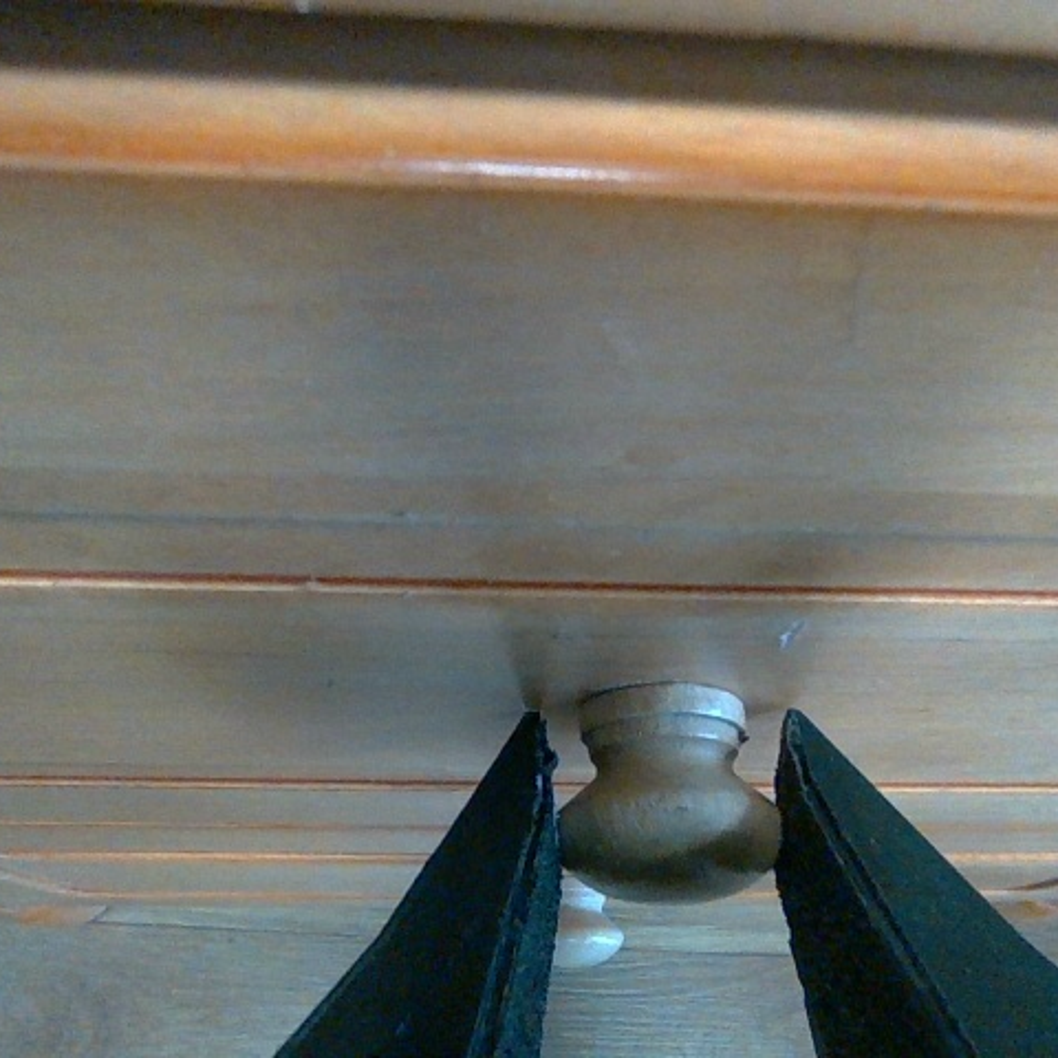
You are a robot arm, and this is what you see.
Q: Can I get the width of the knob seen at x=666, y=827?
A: Around 1.7 centimeters.
